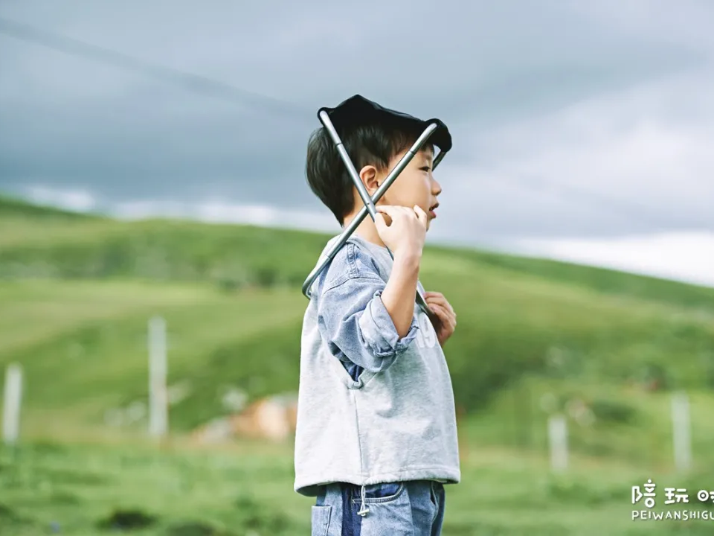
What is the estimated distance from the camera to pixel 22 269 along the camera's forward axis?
43.3 ft

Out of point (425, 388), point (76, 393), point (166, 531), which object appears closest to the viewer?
point (425, 388)

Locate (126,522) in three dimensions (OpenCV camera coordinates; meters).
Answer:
(-1.15, 1.28, 4.72)

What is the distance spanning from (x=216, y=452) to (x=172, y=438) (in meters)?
1.16

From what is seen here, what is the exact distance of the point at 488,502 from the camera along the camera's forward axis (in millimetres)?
6301

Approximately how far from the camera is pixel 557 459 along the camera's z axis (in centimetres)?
1162

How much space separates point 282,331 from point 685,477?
18.5 feet

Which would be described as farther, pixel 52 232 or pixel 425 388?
pixel 52 232

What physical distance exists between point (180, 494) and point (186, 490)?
0.10 m

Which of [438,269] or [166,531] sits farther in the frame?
[438,269]

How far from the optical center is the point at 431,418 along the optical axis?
5.24ft

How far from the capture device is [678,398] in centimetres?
1335

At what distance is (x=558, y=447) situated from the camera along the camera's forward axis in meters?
12.0

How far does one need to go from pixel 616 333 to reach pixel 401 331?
45.0 ft

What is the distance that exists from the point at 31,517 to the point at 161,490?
59.3 inches

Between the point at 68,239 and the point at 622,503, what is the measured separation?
10.4 meters

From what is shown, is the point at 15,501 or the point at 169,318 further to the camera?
the point at 169,318

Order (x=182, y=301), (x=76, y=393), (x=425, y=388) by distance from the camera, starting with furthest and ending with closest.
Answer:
1. (x=182, y=301)
2. (x=76, y=393)
3. (x=425, y=388)

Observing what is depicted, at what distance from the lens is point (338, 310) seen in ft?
5.12

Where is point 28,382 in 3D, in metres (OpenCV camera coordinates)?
(-3.77, 1.31, 10.83)

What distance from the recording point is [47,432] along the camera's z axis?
372 inches

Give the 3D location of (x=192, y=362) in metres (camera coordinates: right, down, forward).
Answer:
(-2.03, 1.16, 11.61)

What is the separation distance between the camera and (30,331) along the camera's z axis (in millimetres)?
11860
